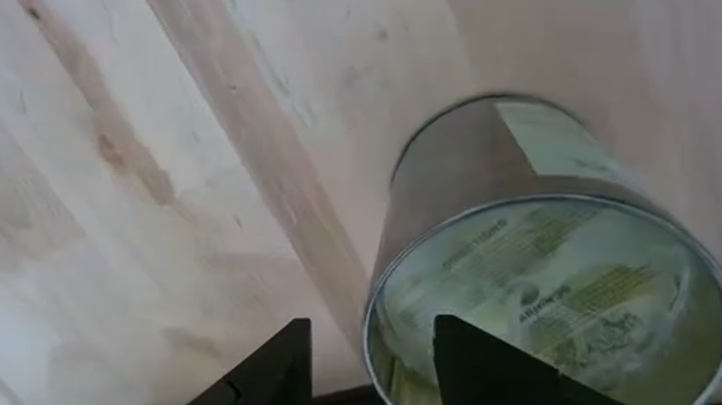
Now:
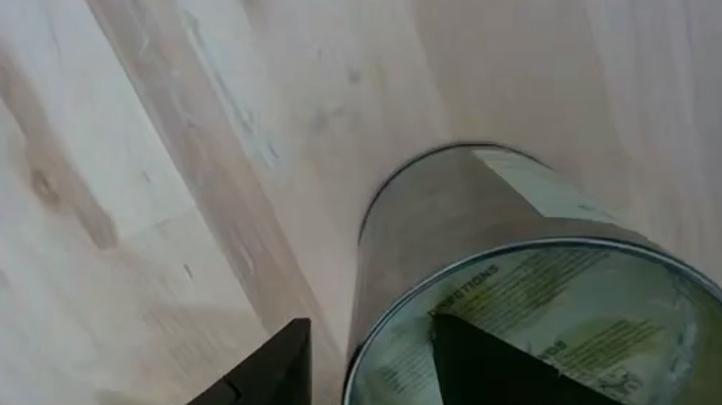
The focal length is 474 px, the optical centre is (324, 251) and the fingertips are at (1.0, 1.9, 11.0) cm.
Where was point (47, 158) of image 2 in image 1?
[112, 126]
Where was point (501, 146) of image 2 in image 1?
[528, 96]
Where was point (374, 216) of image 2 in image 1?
[404, 165]
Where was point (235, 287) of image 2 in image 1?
[279, 234]
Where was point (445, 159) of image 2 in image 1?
[470, 112]
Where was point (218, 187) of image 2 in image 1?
[259, 144]
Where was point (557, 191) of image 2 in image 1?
[563, 146]
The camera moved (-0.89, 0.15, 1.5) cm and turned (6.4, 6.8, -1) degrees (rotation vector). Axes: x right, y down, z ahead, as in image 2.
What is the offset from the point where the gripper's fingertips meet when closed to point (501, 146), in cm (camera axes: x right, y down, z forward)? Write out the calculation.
In image 1: (528, 96)
Lens distortion: small
Without the rotation = (528, 96) rotated by (-6.4, -6.8, 1) degrees = (462, 161)
Parallax in x = 462 - 501 = -39 px
Pixels from centre = 462 - 324 = 138 px
Depth = (focal length * move right - pixels from centre * move ahead) / parallax = (474 * (-0.89) - 138 * 1.5) / (-39) = (-421.86 - 207) / (-39) = -628.86 / (-39) = 16.1 cm
Right of the camera = (x - centre x) * depth / focal length = (501 - 324) * 16.1 / 474 = 6.0 cm
Down from the camera = (y - centre y) * depth / focal length = (146 - 251) * 16.1 / 474 = -3.6 cm
Offset = (right, down, depth) - fingertips = (6.0, -3.6, 16.1) - (1.0, 1.9, 11.0) = (5.0, -5.5, 5.1) cm
Would closing now pinch that exact spot? no
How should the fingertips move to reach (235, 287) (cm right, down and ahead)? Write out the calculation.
In image 1: (279, 234)
Lens distortion: small
Without the rotation = (279, 234) rotated by (-6.4, -6.8, 1) degrees = (221, 286)
Parallax in x = 221 - 235 = -14 px
Pixels from centre = 221 - 324 = -103 px
Depth = (focal length * move right - pixels from centre * move ahead) / parallax = (474 * (-0.89) - (-103) * 1.5) / (-14) = (-421.86 - (-154.5)) / (-14) = -267.36 / (-14) = 19.1 cm
Right of the camera = (x - centre x) * depth / focal length = (235 - 324) * 19.1 / 474 = -3.6 cm
Down from the camera = (y - centre y) * depth / focal length = (287 - 251) * 19.1 / 474 = 1.5 cm
Offset = (right, down, depth) - fingertips = (-3.6, 1.5, 19.1) - (1.0, 1.9, 11.0) = (-4.6, -0.4, 8.1) cm
Would closing now pinch that exact spot? no
